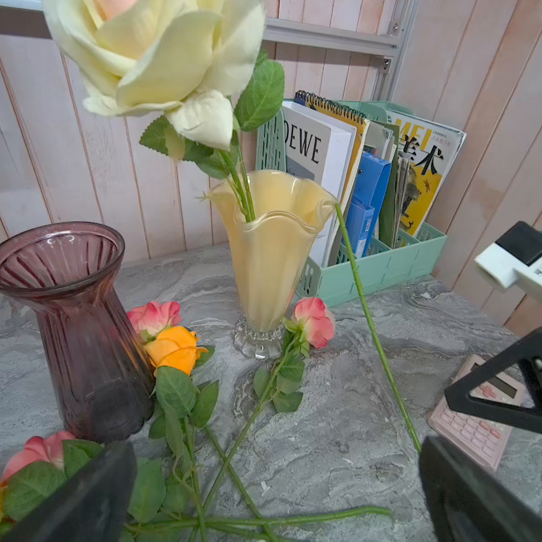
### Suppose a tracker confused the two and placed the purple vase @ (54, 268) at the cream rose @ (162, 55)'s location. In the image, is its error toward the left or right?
Right

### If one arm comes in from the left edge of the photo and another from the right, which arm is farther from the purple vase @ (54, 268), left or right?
Right

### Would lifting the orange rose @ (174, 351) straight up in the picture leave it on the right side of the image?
No

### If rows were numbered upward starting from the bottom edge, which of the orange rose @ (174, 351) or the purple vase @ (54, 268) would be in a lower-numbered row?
The orange rose

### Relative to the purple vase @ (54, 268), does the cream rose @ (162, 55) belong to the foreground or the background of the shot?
The foreground

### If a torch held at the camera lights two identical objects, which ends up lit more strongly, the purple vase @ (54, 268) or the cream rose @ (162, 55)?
The cream rose

